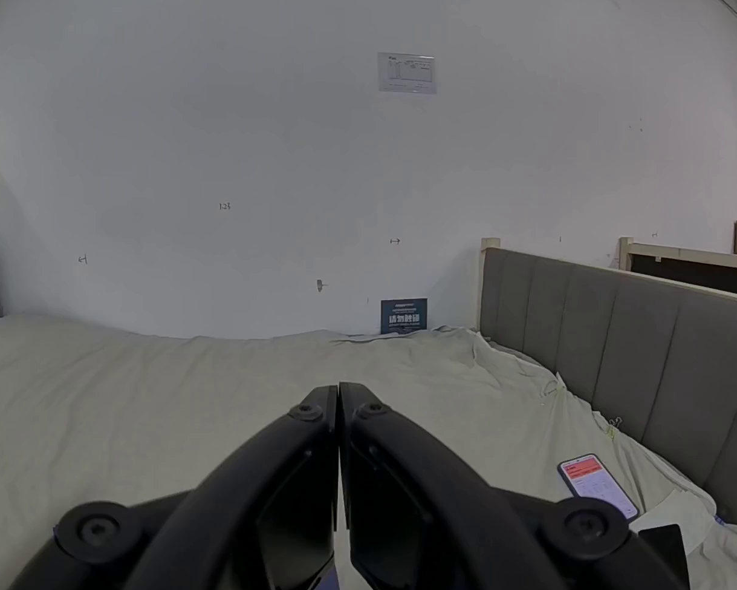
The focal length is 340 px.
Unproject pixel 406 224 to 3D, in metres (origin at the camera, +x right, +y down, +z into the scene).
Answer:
(0.138, -0.251, 1.209)

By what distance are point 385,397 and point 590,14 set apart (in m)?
1.988

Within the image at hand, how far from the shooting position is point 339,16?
3.256 feet

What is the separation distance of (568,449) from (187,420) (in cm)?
72.7

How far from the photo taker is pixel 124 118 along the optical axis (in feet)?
3.161

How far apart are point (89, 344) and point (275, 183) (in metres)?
0.863

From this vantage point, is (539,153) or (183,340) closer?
(183,340)

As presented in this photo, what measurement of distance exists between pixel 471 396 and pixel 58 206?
161.7cm

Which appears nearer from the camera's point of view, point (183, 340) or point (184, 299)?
point (183, 340)

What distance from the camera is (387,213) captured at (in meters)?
1.190

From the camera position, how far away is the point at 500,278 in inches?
41.45

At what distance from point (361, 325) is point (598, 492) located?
3.151 feet

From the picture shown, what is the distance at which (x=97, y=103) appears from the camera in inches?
36.38

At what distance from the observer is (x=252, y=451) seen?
73 millimetres

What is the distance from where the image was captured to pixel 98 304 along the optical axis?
1.105 metres

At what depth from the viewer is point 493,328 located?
1092 millimetres

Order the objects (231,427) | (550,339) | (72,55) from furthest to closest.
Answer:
(72,55)
(550,339)
(231,427)

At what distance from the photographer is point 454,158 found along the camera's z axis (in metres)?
1.180

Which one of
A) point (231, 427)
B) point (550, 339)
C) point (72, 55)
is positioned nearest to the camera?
point (231, 427)

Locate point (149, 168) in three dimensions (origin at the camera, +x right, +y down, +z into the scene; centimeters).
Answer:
(-80.6, -44.0, 102.9)

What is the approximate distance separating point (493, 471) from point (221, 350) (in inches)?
33.19

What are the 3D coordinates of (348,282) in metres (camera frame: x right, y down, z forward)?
(-0.071, -0.042, 1.225)
